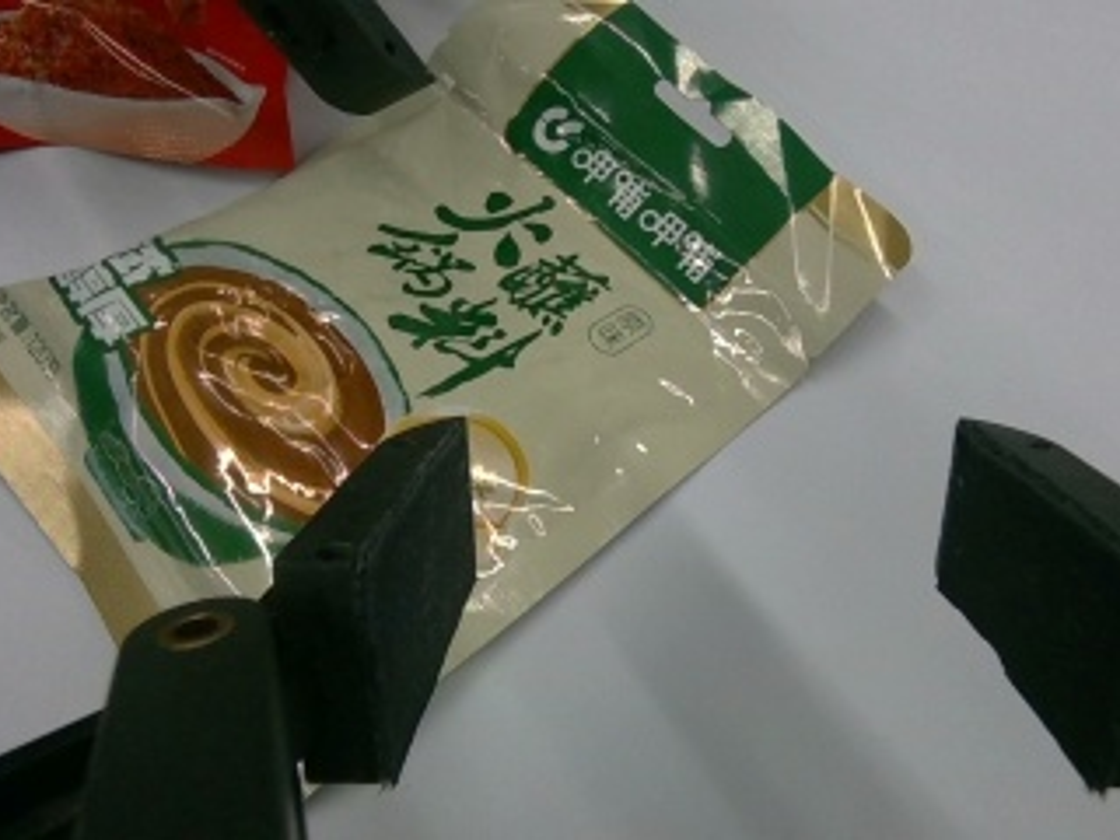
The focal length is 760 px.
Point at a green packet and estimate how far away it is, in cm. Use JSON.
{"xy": [568, 257], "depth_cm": 18.0}
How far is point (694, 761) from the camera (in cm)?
13.2
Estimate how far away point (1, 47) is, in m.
0.17
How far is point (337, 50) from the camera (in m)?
0.15
